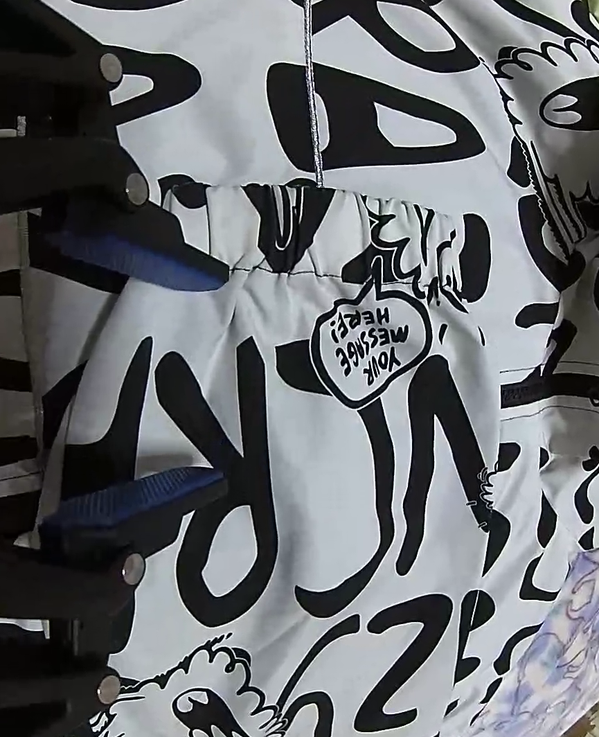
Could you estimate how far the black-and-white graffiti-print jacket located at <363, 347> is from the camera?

Roughly 0.149 metres.

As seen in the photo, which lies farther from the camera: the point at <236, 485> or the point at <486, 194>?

The point at <486, 194>.

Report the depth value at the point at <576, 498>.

Roughly 0.220 metres.

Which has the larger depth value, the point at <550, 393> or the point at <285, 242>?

The point at <550, 393>.

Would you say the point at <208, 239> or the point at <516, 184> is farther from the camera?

The point at <516, 184>.

